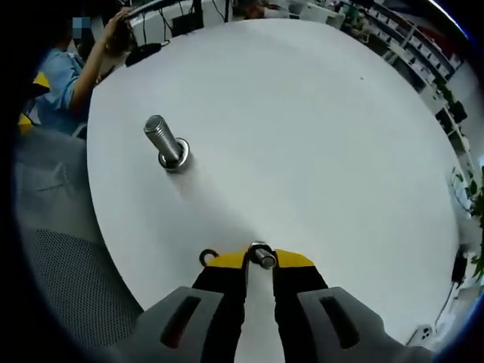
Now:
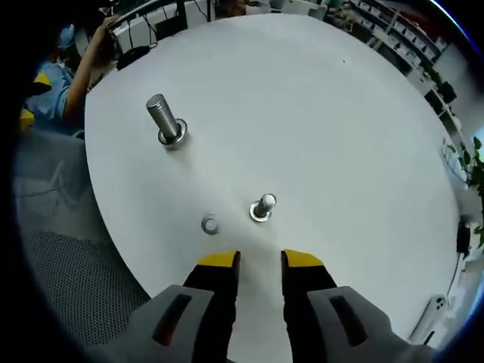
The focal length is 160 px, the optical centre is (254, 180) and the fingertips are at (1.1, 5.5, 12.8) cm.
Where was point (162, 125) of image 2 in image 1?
[161, 148]
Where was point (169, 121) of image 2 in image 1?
[169, 144]
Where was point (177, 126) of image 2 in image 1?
[179, 148]
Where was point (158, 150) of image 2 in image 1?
[158, 171]
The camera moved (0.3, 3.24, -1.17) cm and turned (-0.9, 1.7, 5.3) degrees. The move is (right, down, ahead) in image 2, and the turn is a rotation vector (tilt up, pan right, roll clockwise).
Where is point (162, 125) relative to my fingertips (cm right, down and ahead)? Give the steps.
Same point in image 1: (161, 148)
Lens distortion: too large to triangulate
Depth ≈ 13.4 cm
Right of the camera ≈ -9.2 cm
Down from the camera ≈ -5.5 cm
From the fingertips = (right, down, depth) - fingertips = (-9.2, -5.5, 13.4) - (1.1, 5.5, 12.8) = (-10.3, -11.0, 0.6) cm
Would the fingertips close on that exact spot? no
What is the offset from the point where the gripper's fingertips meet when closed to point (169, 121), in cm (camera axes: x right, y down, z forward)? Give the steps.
Same point in image 1: (169, 144)
Lens distortion: too large to triangulate
Depth ≈ 13.4 cm
Right of the camera ≈ -8.4 cm
Down from the camera ≈ -5.9 cm
From the fingertips = (right, down, depth) - fingertips = (-8.4, -5.9, 13.4) - (1.1, 5.5, 12.8) = (-9.5, -11.4, 0.6) cm
Would the fingertips close on that exact spot? no
